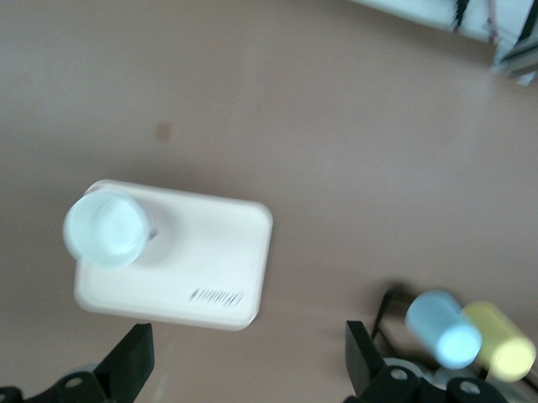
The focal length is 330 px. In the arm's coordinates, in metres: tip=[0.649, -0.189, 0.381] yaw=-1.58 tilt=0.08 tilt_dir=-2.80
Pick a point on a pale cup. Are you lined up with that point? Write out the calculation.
Pale cup: at (108, 228)
Going straight down, the gripper lands at: (259, 204)
Gap right in the picture ≈ -0.249 m
Gap up in the picture ≈ -0.031 m
Picture right, in the arm's axes = (cos(yaw), sin(yaw)) = (cos(-1.58), sin(-1.58)) = (-0.009, -1.000)
Picture up, in the arm's axes = (-sin(yaw), cos(yaw)) = (1.000, -0.009)
Move = gap right · picture right + gap up · picture up = -0.249 · (-0.009, -1.000) + (-0.031) · (1.000, -0.009) = (-0.029, 0.249) m
Goal = tip + move = (0.649, -0.189) + (-0.029, 0.249) = (0.620, 0.060) m
Length of the move = √((-0.029)² + 0.249²) = 0.251 m
Lined up (within 0.02 m)? 0.251 ≥ 0.02, so no
